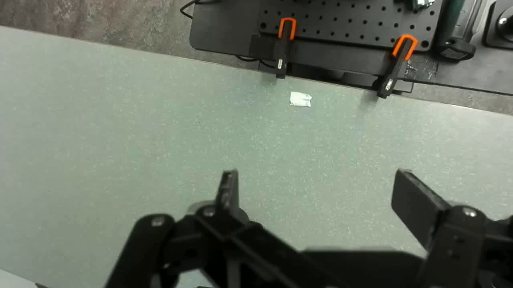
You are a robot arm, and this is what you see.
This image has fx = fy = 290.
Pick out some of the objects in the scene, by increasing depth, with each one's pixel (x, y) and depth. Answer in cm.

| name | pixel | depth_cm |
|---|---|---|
| orange black clamp | [402, 51] | 48.9 |
| black perforated metal plate | [379, 23] | 51.5 |
| orange black clamp | [287, 25] | 53.7 |
| white paper scrap | [296, 99] | 57.4 |

